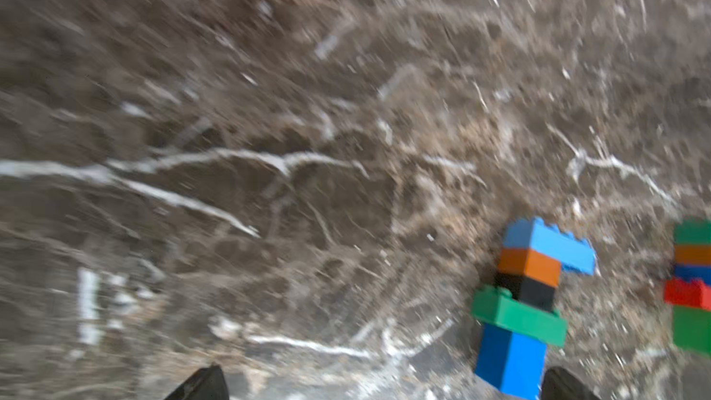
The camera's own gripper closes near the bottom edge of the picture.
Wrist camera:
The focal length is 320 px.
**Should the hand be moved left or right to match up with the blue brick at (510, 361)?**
right

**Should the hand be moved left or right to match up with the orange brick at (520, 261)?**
right

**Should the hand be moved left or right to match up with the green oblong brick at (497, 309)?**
right

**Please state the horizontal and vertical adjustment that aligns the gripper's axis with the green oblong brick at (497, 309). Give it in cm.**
8.4 cm to the right, 7.9 cm down

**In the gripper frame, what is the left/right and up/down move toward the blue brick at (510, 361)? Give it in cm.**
9.2 cm to the right, 10.8 cm down

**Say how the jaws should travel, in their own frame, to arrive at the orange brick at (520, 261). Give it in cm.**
10.6 cm to the right, 6.0 cm down, 13.7 cm forward

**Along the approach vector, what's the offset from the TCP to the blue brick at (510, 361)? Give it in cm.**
9.3 cm

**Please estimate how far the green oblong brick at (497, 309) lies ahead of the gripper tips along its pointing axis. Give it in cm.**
11.1 cm

